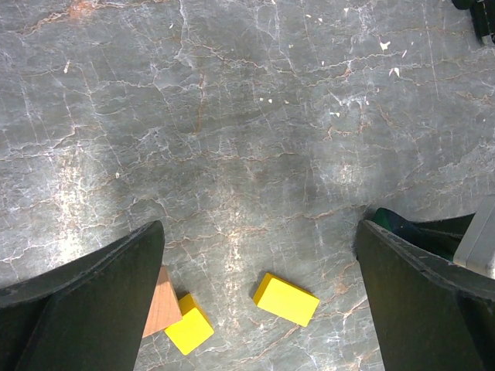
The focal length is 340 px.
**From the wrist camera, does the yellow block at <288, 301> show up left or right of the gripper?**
Right

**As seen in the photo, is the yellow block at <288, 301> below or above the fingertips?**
Below

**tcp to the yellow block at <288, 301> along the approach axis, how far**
0.7 in

